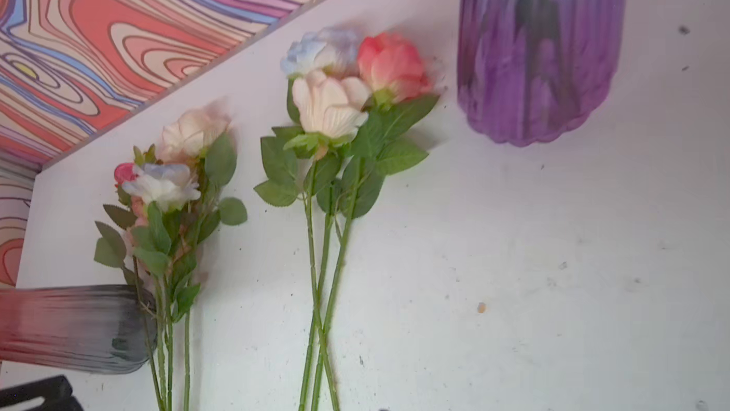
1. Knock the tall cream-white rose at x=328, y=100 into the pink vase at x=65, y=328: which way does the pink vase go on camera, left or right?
left
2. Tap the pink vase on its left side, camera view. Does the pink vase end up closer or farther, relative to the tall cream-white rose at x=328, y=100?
closer
